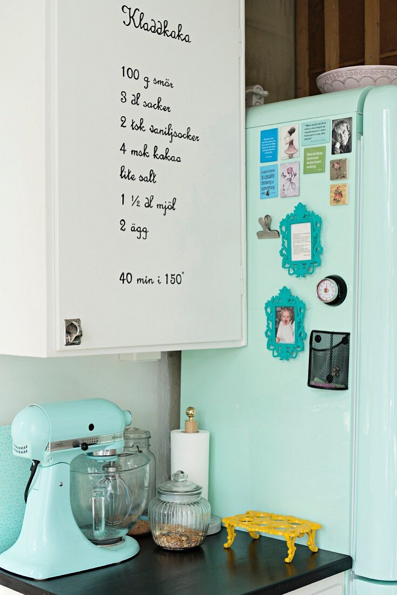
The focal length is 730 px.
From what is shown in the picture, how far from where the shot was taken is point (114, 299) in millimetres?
1651

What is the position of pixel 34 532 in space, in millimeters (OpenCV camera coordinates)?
(-365, 524, 1638)

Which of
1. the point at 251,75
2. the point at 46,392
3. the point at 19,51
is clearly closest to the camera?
the point at 19,51

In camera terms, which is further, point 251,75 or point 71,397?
point 251,75

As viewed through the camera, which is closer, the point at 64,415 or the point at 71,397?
the point at 64,415

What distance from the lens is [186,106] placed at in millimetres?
1832

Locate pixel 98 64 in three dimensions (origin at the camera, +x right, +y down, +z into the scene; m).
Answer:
(-0.22, -0.51, 1.62)

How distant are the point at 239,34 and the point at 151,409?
110cm

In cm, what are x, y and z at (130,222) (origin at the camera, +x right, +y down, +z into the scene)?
(-16, -17, 169)

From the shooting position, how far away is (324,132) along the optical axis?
1846mm

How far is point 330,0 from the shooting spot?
2.64 meters

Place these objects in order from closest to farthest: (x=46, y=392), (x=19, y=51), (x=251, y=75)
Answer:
(x=19, y=51) < (x=46, y=392) < (x=251, y=75)

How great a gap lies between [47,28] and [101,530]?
1.16 m

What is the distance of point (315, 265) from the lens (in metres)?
1.86

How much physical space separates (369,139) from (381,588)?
1062 mm

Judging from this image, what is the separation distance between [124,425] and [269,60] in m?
1.54

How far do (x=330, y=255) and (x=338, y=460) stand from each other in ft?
1.66

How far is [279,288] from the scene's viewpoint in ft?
6.40

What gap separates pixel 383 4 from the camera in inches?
98.4

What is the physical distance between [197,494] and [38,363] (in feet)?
1.74

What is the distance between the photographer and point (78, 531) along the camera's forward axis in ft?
5.54

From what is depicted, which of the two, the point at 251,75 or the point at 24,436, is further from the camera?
the point at 251,75

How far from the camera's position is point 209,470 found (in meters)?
2.09
